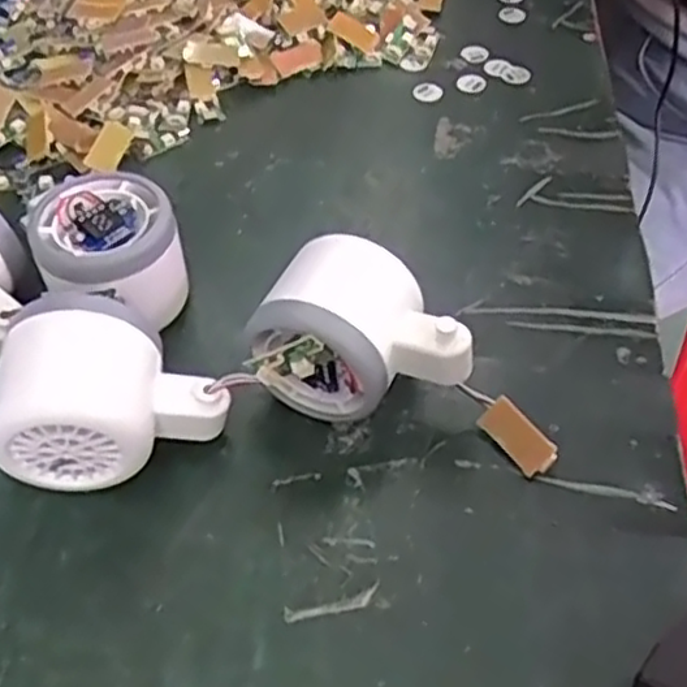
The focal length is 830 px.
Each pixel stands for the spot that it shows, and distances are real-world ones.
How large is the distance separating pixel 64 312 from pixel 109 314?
17 mm

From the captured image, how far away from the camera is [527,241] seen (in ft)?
1.312

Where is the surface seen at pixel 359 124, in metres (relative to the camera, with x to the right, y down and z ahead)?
(0.009, -0.123, 0.463)

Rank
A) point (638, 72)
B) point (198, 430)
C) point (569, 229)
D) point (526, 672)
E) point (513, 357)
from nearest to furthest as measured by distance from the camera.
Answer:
point (526, 672) < point (198, 430) < point (513, 357) < point (569, 229) < point (638, 72)

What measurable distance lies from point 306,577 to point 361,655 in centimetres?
3.4

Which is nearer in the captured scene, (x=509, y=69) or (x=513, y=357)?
(x=513, y=357)

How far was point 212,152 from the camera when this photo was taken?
0.452 meters

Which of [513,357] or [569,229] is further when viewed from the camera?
[569,229]

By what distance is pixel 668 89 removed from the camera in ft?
2.193

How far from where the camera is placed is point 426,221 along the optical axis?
40.2 cm

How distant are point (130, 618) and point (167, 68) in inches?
12.33

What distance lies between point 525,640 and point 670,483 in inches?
3.40

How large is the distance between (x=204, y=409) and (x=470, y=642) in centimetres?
12.6

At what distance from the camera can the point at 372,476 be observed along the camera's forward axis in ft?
1.060

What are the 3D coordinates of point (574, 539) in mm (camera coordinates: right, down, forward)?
(84, 71, 303)

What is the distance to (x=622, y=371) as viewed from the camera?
35.1 cm

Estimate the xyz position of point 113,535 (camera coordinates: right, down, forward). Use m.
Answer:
(-0.085, 0.071, 0.311)

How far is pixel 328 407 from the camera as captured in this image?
1.093 ft

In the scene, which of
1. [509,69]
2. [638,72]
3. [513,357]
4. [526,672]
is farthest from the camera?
[638,72]

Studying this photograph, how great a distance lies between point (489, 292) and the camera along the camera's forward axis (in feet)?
1.241

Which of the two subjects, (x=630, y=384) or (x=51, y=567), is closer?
(x=51, y=567)

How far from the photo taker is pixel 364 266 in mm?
324

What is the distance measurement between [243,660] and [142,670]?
0.034 meters
